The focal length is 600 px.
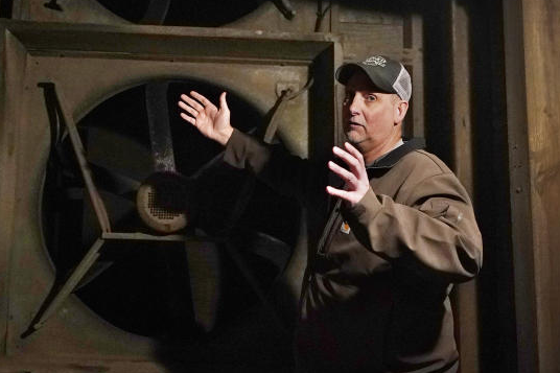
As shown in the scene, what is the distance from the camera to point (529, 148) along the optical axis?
259 centimetres

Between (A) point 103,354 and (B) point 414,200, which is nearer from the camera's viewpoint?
(B) point 414,200

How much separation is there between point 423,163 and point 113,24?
4.96 feet

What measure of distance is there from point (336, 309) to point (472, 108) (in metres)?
1.37

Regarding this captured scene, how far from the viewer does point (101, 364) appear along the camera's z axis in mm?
2790

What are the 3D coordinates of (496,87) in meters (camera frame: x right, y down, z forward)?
(0.96, -0.45, 2.84)

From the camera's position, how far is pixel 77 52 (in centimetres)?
286

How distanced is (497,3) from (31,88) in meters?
2.22

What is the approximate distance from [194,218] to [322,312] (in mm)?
911

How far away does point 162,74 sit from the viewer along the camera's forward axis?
297 cm

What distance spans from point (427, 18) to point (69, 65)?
1.90 m

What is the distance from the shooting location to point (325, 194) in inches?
100

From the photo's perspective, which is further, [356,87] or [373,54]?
[373,54]

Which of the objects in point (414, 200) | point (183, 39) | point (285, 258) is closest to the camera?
point (414, 200)

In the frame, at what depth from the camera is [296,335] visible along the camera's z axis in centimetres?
232

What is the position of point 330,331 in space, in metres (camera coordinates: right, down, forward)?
(0.17, 0.50, 2.19)

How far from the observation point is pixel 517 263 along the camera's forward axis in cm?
262

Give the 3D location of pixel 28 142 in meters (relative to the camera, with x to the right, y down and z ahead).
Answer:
(-1.24, -0.22, 2.86)

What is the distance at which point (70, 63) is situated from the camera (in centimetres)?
288

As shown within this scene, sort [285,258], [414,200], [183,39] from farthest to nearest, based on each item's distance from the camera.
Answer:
[285,258], [183,39], [414,200]

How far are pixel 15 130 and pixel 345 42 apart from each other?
1.76 m

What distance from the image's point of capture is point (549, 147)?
258cm

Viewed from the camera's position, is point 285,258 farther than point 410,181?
Yes
